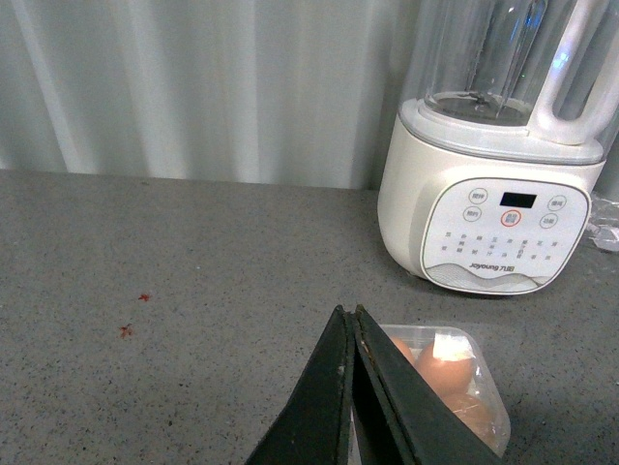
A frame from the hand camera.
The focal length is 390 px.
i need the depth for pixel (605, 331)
approx. 40.7 cm
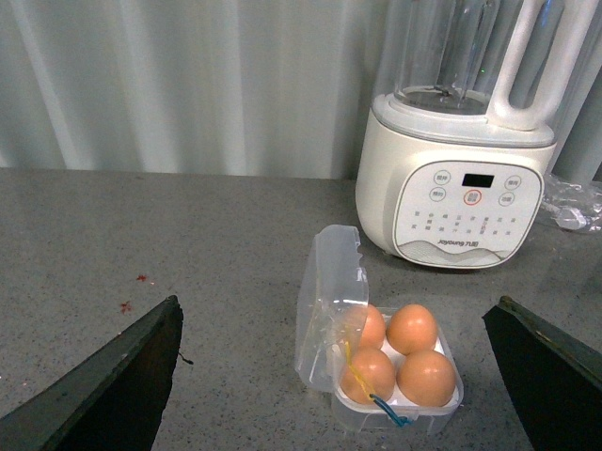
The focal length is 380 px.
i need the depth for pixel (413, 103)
approx. 44.0 cm
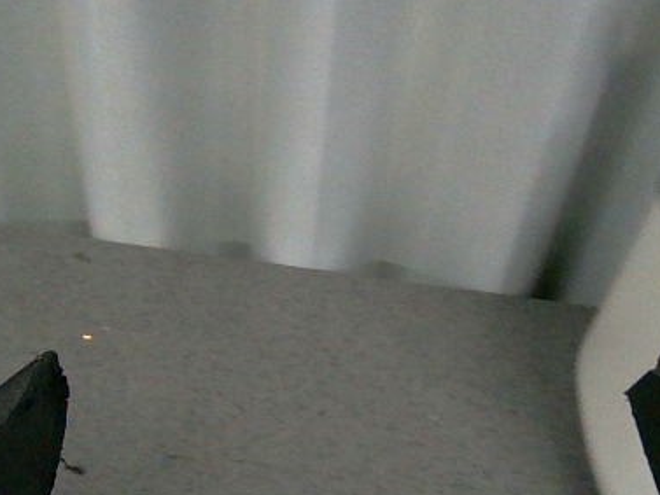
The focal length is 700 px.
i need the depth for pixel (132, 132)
approx. 52.1 cm
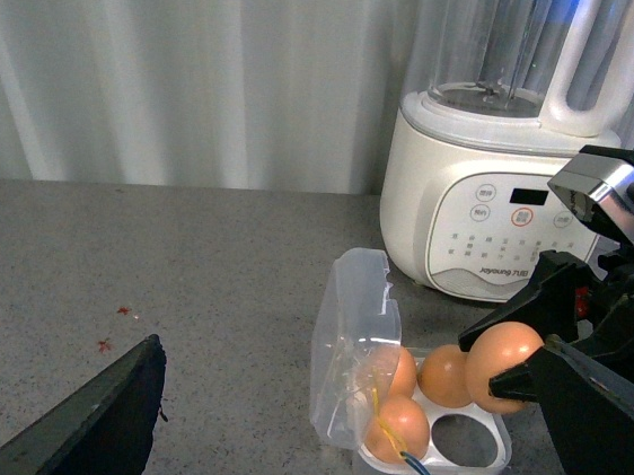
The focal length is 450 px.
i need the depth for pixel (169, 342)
approx. 39.4 cm
